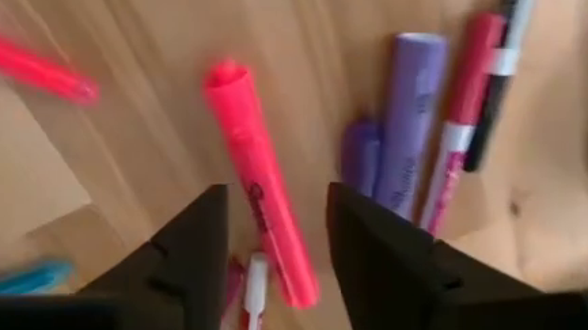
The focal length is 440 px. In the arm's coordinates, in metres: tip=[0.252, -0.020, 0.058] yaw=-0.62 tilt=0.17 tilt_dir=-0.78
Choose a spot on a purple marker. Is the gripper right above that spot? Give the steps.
Purple marker: at (410, 113)
Going straight down, the gripper lands at: (239, 115)
Gap right in the image ≈ 0.069 m
Gap up in the image ≈ -0.002 m
Image right, in the arm's axes = (cos(yaw), sin(yaw)) = (cos(-0.62), sin(-0.62)) = (0.814, -0.581)
Image up, in the arm's axes = (-sin(yaw), cos(yaw)) = (0.581, 0.814)
Move = gap right × image right + gap up × image up = 0.069 × (0.814, -0.581) + (-0.002) × (0.581, 0.814) = (0.055, -0.042) m
Goal = tip + move = (0.252, -0.020) + (0.055, -0.042) = (0.307, -0.062) m
Distance to move = √(0.055² + (-0.042)²) = 0.069 m
Lined up (within 0.02 m)? 0.069 ≥ 0.02, so no
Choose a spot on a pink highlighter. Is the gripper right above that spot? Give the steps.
Pink highlighter: at (260, 179)
Going straight down, the gripper lands at: (239, 115)
Gap right in the image ≈ 0.009 m
Gap up in the image ≈ -0.028 m
Image right, in the arm's axes = (cos(yaw), sin(yaw)) = (cos(-0.62), sin(-0.62)) = (0.814, -0.581)
Image up, in the arm's axes = (-sin(yaw), cos(yaw)) = (0.581, 0.814)
Move = gap right × image right + gap up × image up = 0.009 × (0.814, -0.581) + (-0.028) × (0.581, 0.814) = (-0.009, -0.028) m
Goal = tip + move = (0.252, -0.020) + (-0.009, -0.028) = (0.243, -0.048) m
Distance to move = √((-0.009)² + (-0.028)²) = 0.029 m
Lined up (within 0.02 m)? 0.029 ≥ 0.02, so no
